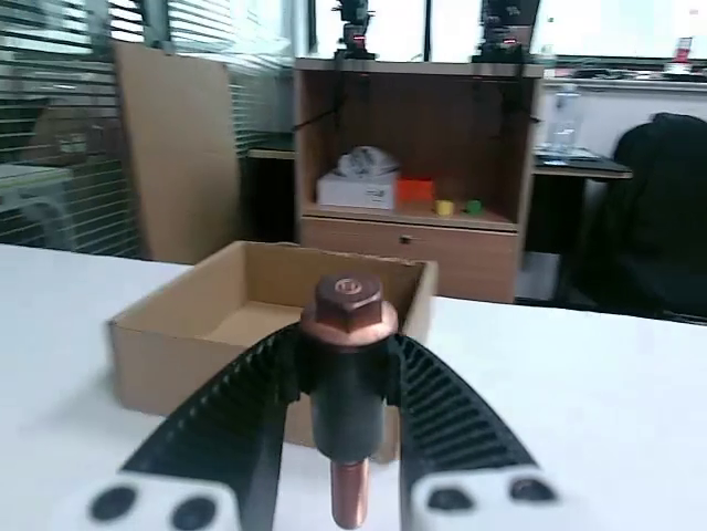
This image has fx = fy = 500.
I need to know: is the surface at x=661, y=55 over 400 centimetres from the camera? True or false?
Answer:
False.
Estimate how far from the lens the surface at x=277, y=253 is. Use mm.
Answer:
Around 390 millimetres.
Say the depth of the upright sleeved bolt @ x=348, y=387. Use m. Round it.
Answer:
Around 0.12 metres.
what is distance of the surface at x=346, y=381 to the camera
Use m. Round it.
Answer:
Around 0.12 metres.
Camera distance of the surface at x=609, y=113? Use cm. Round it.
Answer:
Around 214 centimetres.
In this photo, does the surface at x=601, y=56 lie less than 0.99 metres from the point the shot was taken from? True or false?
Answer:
False.
